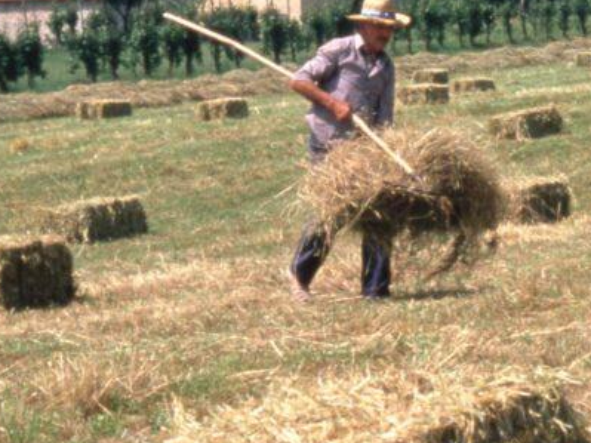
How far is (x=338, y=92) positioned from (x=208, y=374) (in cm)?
338

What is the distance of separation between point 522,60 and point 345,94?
44.7 metres

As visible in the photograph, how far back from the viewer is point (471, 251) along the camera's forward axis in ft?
39.4

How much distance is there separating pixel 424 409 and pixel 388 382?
522 millimetres

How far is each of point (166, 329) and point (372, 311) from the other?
57.4 inches

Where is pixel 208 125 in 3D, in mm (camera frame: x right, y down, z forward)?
(-1741, -1937, 33157)

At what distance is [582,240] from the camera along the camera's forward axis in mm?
15337

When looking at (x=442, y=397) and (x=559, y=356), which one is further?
(x=559, y=356)

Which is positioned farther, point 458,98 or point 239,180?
point 458,98

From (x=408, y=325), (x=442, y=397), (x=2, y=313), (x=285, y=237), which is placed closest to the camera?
(x=442, y=397)

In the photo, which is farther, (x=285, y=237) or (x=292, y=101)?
(x=292, y=101)

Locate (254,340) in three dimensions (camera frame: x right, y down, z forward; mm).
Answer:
(-263, 761, 10547)

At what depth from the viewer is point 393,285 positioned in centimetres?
1292

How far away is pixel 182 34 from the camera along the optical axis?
5949cm

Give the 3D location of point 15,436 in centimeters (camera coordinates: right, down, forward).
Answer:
(-139, 107, 835)

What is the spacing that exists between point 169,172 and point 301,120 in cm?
741

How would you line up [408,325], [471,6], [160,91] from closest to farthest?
[408,325] → [160,91] → [471,6]

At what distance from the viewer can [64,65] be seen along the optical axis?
7137cm

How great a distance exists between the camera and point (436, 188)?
11532 mm

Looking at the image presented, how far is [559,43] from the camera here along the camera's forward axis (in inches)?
2680

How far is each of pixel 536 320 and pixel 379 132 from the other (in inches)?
77.7

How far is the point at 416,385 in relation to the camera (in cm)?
577

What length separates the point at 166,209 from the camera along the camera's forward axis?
22286mm
